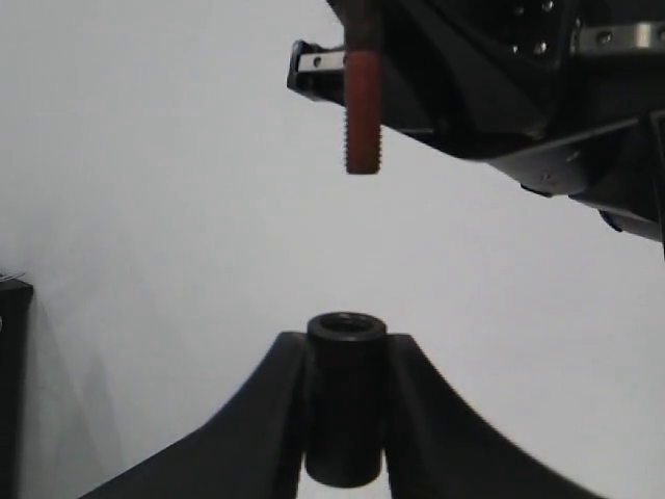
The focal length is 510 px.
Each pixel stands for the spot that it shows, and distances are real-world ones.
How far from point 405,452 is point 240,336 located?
664 mm

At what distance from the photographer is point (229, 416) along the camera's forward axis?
0.262 feet

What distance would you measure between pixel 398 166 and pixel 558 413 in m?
0.32

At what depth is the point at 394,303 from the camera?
61.8 centimetres

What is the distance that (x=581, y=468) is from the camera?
21.61 inches

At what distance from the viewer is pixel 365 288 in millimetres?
632

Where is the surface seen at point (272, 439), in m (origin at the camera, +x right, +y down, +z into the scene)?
(-0.009, 0.031, 0.074)

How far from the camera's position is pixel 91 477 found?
91.1 cm

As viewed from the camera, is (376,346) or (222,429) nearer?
(222,429)

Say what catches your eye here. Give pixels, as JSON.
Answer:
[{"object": "black sleeve", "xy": [345, 426]}, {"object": "copper-coloured bolt", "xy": [364, 125]}]

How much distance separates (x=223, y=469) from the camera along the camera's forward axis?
2.58 inches

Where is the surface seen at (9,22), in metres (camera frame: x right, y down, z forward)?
(-0.529, -0.335, 0.845)

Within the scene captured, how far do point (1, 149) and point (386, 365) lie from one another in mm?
1002

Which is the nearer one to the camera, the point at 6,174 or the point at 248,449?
the point at 248,449

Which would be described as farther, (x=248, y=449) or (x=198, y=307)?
(x=198, y=307)

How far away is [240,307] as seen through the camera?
2.359 feet

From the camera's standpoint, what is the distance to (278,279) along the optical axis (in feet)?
2.25
